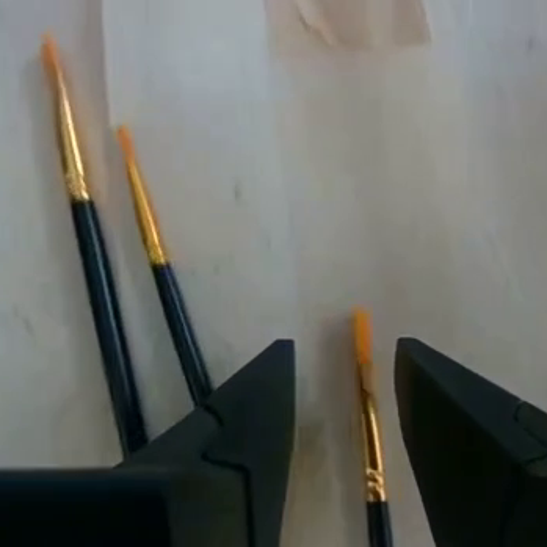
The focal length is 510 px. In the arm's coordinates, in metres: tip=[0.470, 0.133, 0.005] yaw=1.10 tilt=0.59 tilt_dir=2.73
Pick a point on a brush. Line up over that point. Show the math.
Brush: at (365, 423)
Spot straight below the gripper: (354, 366)
Offset right in the image ≈ 0.002 m
Offset up in the image ≈ -0.013 m
Image right, in the arm's axes = (cos(yaw), sin(yaw)) = (cos(1.10), sin(1.10)) = (0.454, 0.891)
Image up, in the arm's axes = (-sin(yaw), cos(yaw)) = (-0.891, 0.454)
Move = offset right × image right + offset up × image up = 0.002 × (0.454, 0.891) + (-0.013) × (-0.891, 0.454) = (0.012, -0.004) m
New position = tip + move = (0.470, 0.133) + (0.012, -0.004) = (0.482, 0.129) m
Length of the move = √(0.012² + (-0.004)²) = 0.013 m
Lined up before the move (within 0.02 m)? 0.013 < 0.02, so yes
